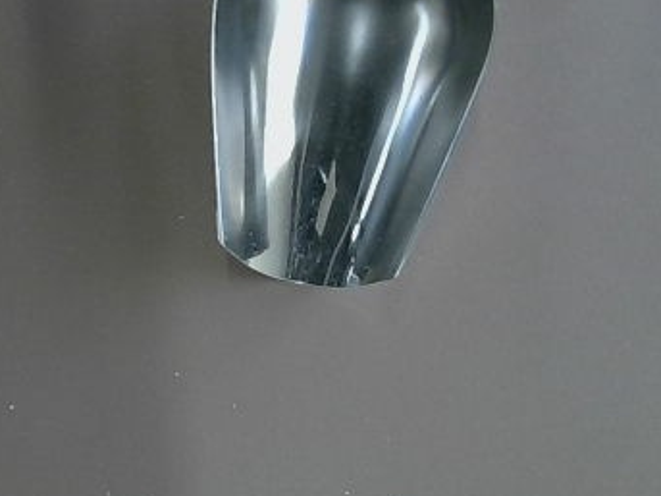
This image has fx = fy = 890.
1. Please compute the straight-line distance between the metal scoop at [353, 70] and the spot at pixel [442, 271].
8.8 cm
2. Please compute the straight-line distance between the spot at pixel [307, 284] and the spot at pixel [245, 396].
5.2 cm
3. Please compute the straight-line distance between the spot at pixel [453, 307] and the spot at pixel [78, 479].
17.0 cm
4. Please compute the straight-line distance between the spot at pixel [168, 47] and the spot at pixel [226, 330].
11.4 cm
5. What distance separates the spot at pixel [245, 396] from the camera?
36.0 cm
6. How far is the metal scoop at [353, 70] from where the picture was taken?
32.7 cm
